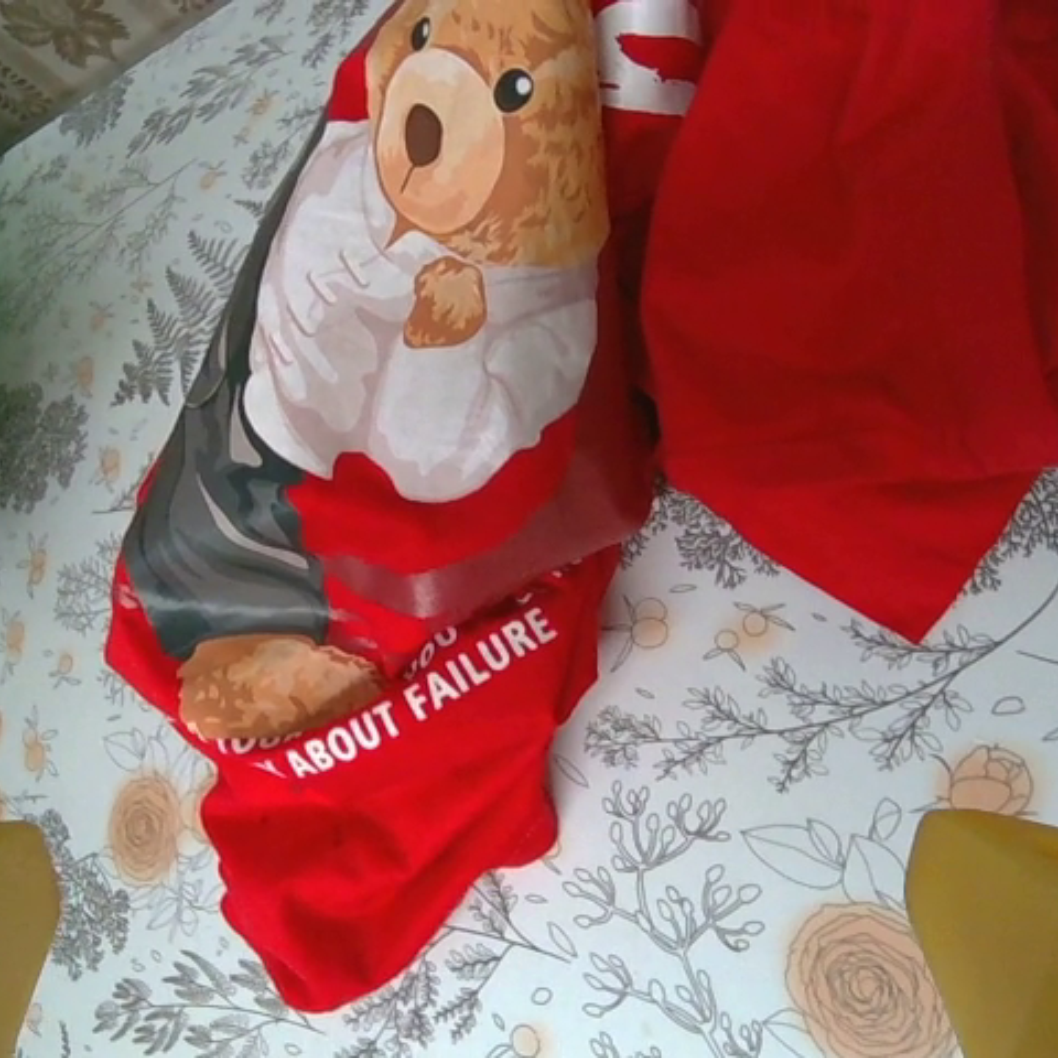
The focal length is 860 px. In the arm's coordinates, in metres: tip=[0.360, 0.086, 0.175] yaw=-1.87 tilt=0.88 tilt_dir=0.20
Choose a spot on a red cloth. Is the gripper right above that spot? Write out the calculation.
Red cloth: at (909, 314)
Where the gripper would land: (780, 814)
Gap right in the image ≈ 0.051 m
Gap up in the image ≈ 0.111 m
Image right, in the arm's axes = (cos(yaw), sin(yaw)) = (cos(-1.87), sin(-1.87)) = (-0.295, -0.956)
Image up, in the arm's axes = (-sin(yaw), cos(yaw)) = (0.956, -0.295)
Move = gap right × image right + gap up × image up = 0.051 × (-0.295, -0.956) + 0.111 × (0.956, -0.295) = (0.091, -0.082) m
New position = tip + move = (0.360, 0.086) + (0.091, -0.082) = (0.451, 0.004) m
Distance to move = √(0.091² + (-0.082)²) = 0.122 m
Lined up (within 0.02 m)? 0.122 ≥ 0.02, so no
